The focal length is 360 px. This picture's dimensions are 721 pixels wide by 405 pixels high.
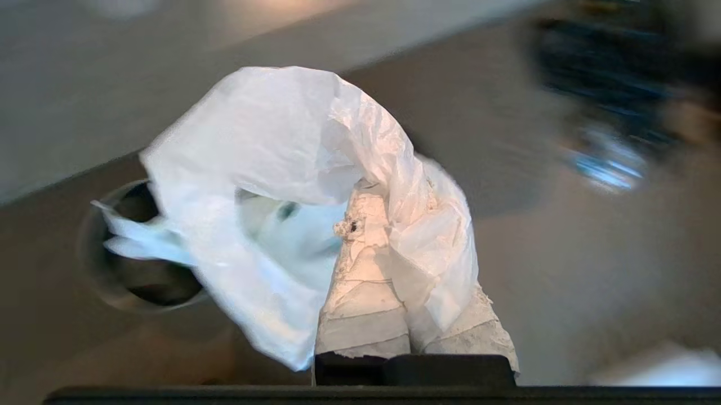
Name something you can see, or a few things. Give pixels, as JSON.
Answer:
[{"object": "bin", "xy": [129, 280]}]

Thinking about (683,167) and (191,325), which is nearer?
(191,325)

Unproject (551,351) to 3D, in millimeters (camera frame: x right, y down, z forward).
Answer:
(517, 407, 987)

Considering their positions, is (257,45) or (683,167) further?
(683,167)

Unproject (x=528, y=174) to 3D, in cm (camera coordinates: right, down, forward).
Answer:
(44.0, -7.4, 96.1)

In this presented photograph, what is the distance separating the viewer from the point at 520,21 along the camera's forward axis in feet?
3.103

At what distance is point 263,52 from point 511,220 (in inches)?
29.43

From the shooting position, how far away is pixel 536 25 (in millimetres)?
954

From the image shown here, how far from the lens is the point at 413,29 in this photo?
35.52 inches

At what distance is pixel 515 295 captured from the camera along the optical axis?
0.964 metres

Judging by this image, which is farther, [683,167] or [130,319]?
[683,167]

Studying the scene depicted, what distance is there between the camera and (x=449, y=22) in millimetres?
916

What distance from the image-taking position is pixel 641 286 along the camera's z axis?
102.5 centimetres

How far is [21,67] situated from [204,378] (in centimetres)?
79.5

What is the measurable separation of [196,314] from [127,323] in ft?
0.499

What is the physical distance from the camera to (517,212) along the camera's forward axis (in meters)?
0.960

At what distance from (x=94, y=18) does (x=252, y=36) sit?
0.337 metres

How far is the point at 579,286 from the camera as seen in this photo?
3.262 ft
